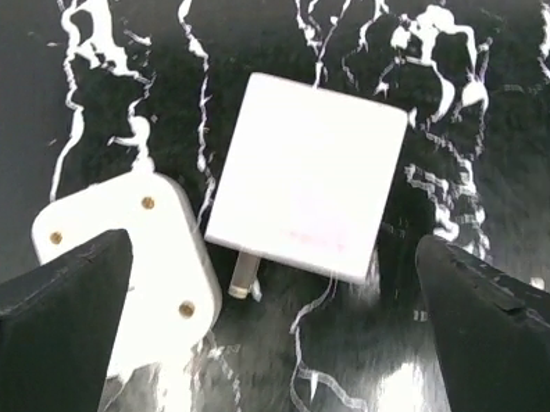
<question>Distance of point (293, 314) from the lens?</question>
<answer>Approximately 0.202 meters.</answer>
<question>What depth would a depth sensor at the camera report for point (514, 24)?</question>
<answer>It's 0.196 meters away.</answer>
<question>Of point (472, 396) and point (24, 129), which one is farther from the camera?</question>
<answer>Point (24, 129), it's more distant.</answer>
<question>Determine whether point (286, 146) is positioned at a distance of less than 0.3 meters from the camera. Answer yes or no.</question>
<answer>yes</answer>
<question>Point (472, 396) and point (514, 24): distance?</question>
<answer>Around 0.144 meters, point to point.</answer>
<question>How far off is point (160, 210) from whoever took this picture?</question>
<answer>It's 0.191 meters away.</answer>
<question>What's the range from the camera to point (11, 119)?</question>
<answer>I'd estimate 0.212 meters.</answer>
